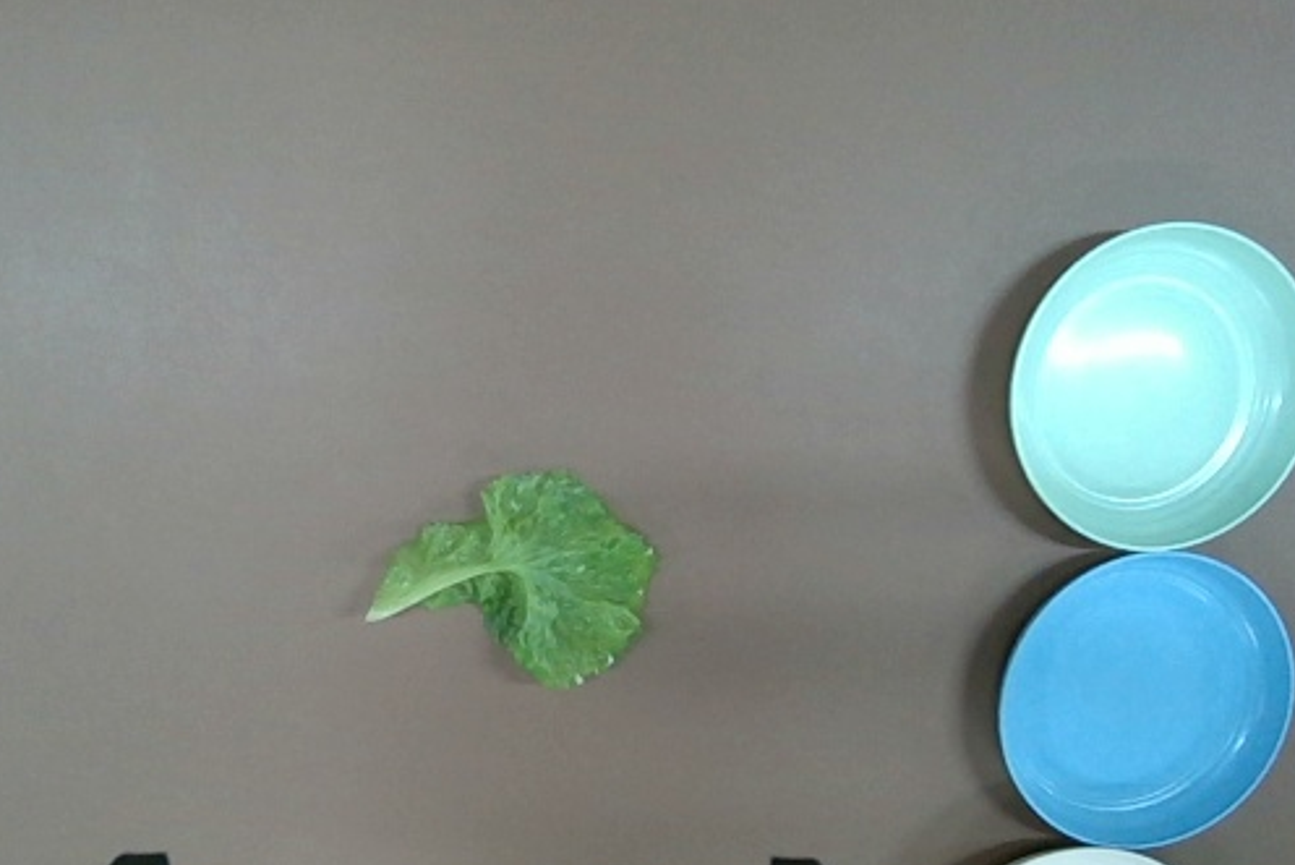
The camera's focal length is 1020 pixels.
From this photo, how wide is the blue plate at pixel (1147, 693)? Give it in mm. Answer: 197 millimetres
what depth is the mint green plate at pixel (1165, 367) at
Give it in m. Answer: 0.626 metres
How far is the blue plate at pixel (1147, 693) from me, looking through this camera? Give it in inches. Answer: 26.0 inches
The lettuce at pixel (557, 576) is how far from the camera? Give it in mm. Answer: 608 millimetres
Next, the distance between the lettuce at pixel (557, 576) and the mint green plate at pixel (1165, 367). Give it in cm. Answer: 40.1 centimetres
